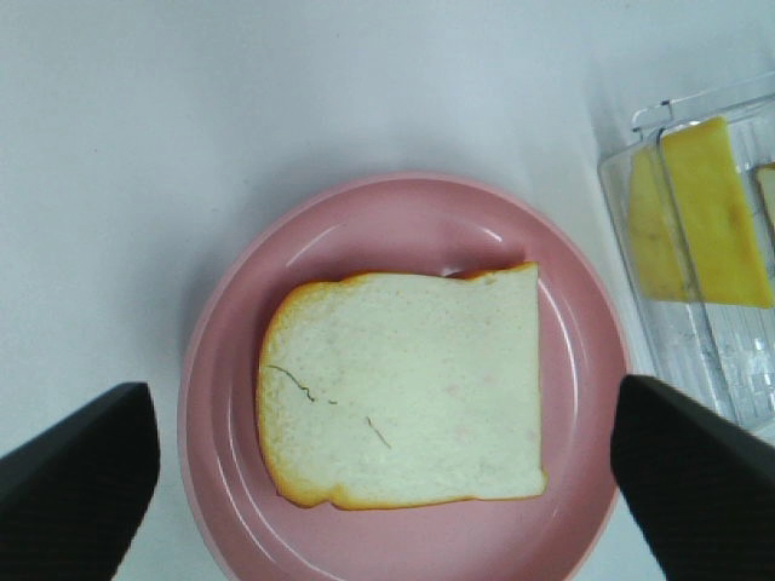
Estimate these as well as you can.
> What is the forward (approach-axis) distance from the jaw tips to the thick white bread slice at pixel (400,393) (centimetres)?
12.5 cm
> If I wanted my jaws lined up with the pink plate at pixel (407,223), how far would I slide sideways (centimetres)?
1.3 cm right
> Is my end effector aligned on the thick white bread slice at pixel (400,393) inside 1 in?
nope
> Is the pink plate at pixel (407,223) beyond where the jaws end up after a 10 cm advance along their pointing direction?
yep
